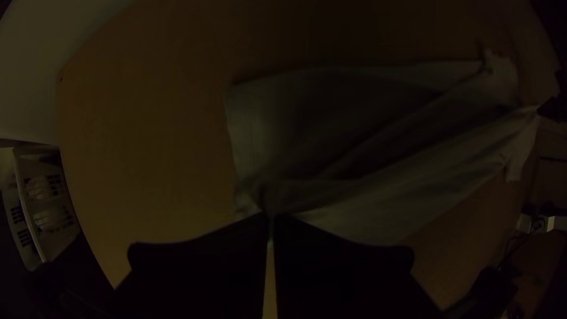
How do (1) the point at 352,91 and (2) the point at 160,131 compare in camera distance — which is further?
(2) the point at 160,131

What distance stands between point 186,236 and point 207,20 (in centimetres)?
24.6

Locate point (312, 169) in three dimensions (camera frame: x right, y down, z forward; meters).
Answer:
(0.034, 0.006, 0.167)

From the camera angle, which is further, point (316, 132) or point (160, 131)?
point (160, 131)

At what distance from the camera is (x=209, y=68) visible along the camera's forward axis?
189 millimetres

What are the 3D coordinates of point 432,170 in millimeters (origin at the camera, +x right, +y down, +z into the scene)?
(164, 9, 159)

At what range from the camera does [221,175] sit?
19.6cm

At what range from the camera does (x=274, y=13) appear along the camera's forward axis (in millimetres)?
182

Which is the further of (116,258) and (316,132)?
(116,258)

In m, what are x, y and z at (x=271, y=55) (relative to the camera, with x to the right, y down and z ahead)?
(0.001, -0.107, 0.186)

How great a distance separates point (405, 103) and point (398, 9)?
151mm

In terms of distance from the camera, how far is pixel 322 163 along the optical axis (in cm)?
16.6

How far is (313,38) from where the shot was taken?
184 mm

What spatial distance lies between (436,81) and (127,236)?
0.437 metres

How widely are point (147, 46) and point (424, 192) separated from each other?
36.0cm

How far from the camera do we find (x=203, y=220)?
0.200 meters

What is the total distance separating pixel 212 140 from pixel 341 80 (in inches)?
5.28

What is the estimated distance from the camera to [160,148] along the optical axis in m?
0.196

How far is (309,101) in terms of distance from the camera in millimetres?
164

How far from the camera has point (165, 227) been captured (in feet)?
0.662

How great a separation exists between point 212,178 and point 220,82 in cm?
9.6
